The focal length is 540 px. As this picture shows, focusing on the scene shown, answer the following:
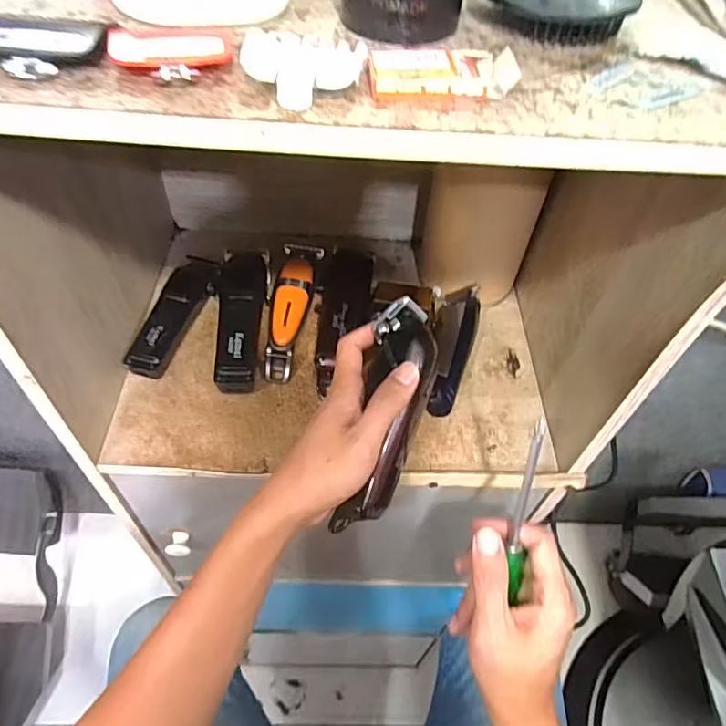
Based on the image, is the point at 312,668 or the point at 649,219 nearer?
the point at 649,219

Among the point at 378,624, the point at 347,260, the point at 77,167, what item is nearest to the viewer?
the point at 77,167

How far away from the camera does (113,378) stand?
453 millimetres

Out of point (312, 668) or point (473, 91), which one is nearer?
point (473, 91)

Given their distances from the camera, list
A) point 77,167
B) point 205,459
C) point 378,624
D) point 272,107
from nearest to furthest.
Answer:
point 272,107 < point 77,167 < point 205,459 < point 378,624

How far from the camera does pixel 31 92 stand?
210 millimetres

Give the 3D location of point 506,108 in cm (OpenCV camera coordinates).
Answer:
(6.0, -10.6, 22.7)

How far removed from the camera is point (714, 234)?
0.278 metres

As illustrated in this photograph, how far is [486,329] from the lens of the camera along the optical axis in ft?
1.810

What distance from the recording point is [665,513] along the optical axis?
1.064 meters

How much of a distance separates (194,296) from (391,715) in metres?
0.951

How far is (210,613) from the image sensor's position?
354mm

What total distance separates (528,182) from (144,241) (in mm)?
356

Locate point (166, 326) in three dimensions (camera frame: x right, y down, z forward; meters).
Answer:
(-0.175, -0.033, 0.484)

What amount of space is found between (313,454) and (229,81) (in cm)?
23.3

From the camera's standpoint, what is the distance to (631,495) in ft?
3.743

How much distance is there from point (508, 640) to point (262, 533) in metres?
0.177

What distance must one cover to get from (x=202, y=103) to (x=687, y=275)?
0.856ft

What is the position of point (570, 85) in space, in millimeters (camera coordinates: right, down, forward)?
(92, -124, 242)

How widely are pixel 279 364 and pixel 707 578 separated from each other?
733 millimetres

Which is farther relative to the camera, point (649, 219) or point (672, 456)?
point (672, 456)

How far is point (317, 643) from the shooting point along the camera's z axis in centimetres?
112.4

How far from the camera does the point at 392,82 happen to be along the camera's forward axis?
223 mm
